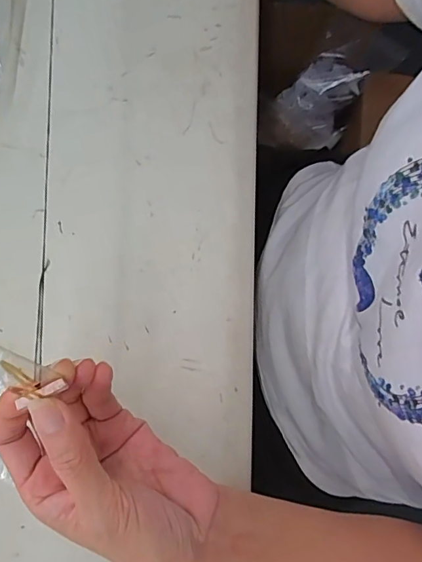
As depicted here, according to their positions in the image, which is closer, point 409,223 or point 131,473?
point 131,473

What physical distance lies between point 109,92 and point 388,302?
264 millimetres

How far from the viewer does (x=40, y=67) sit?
0.345 meters

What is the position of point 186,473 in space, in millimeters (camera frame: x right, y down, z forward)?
(-17, 106, 239)

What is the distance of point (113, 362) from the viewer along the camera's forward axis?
1.020 ft

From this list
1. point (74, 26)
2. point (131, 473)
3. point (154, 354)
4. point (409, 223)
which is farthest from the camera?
point (74, 26)

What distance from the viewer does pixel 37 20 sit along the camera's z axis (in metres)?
0.367

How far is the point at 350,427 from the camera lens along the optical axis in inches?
15.49

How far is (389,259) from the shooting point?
0.976 ft

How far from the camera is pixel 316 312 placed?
15.19 inches

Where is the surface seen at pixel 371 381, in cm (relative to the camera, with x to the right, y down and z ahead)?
(9.5, 6.4, 29.6)

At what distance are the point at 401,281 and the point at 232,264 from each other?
110 millimetres

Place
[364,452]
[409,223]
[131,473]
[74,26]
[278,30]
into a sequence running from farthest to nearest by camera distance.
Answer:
1. [278,30]
2. [364,452]
3. [74,26]
4. [409,223]
5. [131,473]

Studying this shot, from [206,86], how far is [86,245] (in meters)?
0.167

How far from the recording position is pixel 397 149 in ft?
0.966

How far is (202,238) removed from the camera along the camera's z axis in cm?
34.1

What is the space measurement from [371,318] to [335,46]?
0.904 m

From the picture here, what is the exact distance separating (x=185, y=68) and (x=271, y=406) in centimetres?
31.4

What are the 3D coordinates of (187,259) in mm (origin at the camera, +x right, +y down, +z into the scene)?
(-23, -15, 336)

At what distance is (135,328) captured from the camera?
1.048 ft

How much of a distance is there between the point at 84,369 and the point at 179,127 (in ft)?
0.771

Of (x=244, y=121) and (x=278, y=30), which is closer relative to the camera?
(x=244, y=121)

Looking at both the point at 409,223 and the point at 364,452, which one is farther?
the point at 364,452
